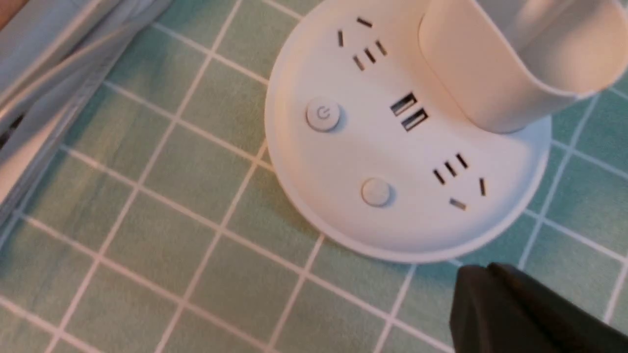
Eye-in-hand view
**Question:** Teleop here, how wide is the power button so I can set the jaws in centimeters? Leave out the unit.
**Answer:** 1.5

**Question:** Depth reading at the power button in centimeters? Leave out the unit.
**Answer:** 20.1

